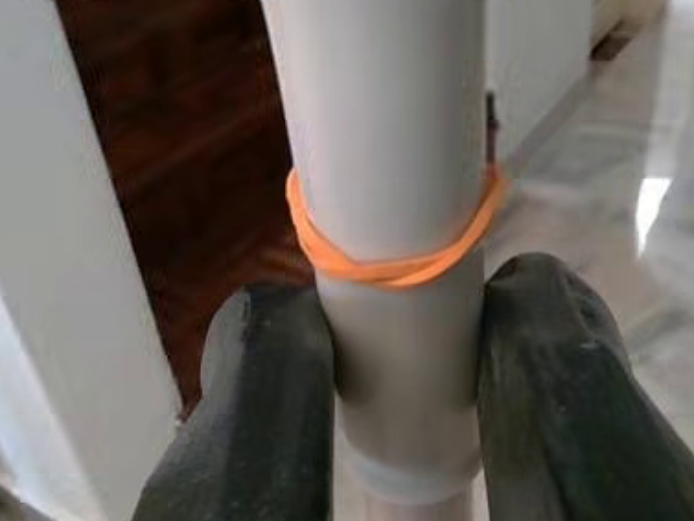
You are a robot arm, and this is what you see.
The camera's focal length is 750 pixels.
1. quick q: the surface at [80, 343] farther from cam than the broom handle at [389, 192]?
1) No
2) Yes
2
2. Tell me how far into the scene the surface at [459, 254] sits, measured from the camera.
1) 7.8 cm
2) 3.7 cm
1
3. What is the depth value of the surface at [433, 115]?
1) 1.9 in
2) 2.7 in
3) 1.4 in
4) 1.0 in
2
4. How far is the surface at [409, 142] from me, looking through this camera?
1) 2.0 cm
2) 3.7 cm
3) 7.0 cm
3
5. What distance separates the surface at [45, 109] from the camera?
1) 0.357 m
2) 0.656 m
2
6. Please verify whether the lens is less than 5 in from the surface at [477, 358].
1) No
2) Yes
2
